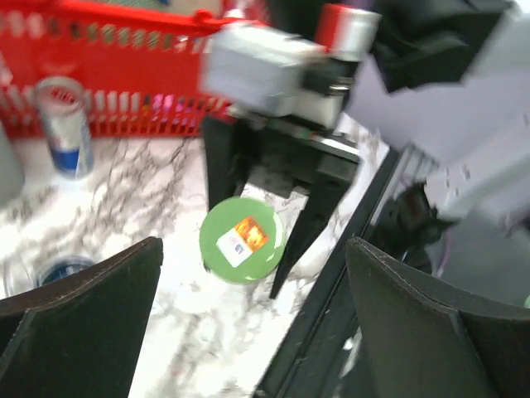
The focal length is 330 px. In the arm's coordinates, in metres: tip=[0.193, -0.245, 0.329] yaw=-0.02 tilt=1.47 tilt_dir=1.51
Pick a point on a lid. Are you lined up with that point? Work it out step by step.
Lid: at (242, 236)
Spot straight below the gripper: (231, 272)
Gap right in the picture ≈ 0.003 m
Gap up in the picture ≈ 0.019 m
Picture right, in the arm's axes = (cos(yaw), sin(yaw)) = (cos(-0.02), sin(-0.02)) = (1.000, -0.020)
Picture up, in the arm's axes = (-sin(yaw), cos(yaw)) = (0.020, 1.000)
Move = gap right × picture right + gap up × picture up = 0.003 × (1.000, -0.020) + 0.019 × (0.020, 1.000) = (0.003, 0.019) m
New position = tip + move = (0.193, -0.245) + (0.003, 0.019) = (0.196, -0.226) m
Distance to move = √(0.003² + 0.019²) = 0.019 m
Lined up (within 0.02 m)? 0.019 < 0.02, so yes
